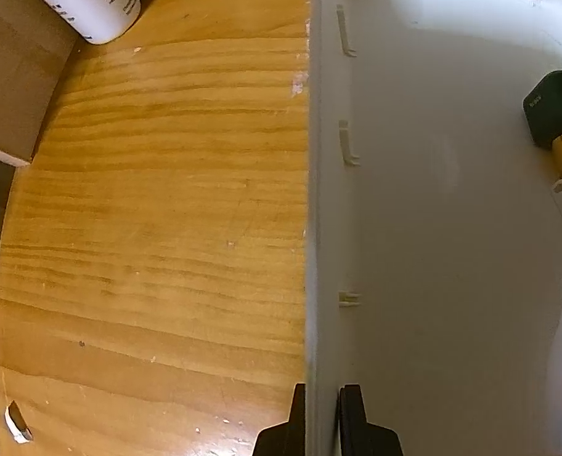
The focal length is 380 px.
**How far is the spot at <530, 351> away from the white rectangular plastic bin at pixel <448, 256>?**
It's about 6.7 cm.

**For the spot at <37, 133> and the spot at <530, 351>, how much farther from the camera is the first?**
Estimated 9.7 cm.

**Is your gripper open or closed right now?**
Your gripper is open, with a gap between its two fingers.

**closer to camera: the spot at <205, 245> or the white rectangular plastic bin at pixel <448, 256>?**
It's the white rectangular plastic bin at pixel <448, 256>.

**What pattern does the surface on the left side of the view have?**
It has a wood grain pattern of darker streaks running across it.

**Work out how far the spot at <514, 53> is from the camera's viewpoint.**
The camera is 18.7 cm from the spot at <514, 53>.

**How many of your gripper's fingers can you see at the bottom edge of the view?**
You can see two gripper fingers.

